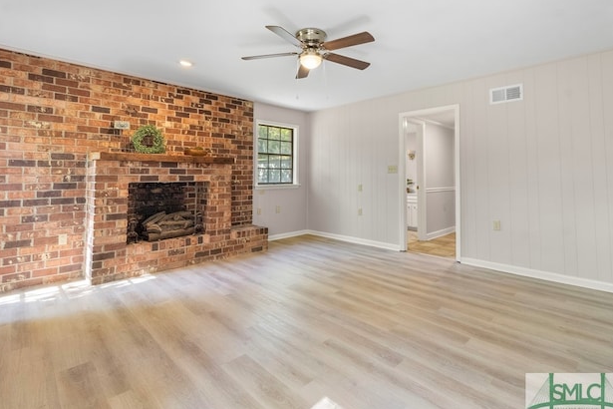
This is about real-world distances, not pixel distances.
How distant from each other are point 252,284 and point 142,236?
67.8 inches

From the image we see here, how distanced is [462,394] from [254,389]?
109cm

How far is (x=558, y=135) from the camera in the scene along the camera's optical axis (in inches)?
129

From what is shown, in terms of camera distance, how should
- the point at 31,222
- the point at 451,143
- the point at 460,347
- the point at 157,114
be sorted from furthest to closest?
the point at 451,143, the point at 157,114, the point at 31,222, the point at 460,347

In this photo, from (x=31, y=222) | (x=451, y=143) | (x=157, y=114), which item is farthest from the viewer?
(x=451, y=143)

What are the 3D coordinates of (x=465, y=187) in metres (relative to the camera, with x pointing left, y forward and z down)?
(-2.13, 3.98, -0.23)

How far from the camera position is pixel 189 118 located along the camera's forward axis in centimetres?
434

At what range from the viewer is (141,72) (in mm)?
3690

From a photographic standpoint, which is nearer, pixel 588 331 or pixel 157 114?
pixel 588 331

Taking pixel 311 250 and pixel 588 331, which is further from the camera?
pixel 311 250

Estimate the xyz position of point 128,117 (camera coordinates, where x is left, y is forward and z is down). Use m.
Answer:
(2.24, 3.77, -1.09)

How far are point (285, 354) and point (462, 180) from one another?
331 cm

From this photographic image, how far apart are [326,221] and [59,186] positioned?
157 inches

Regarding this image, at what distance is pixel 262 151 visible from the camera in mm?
5436

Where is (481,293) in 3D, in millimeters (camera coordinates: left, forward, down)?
(-1719, 2928, 874)

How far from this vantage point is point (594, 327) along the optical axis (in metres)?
2.24

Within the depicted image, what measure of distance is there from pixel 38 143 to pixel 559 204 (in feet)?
18.5

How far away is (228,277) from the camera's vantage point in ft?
11.2

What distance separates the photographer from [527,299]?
109 inches

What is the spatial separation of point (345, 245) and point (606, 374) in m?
3.52

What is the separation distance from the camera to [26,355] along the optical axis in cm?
189

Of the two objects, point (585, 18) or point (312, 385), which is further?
point (585, 18)

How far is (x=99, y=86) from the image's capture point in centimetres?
354
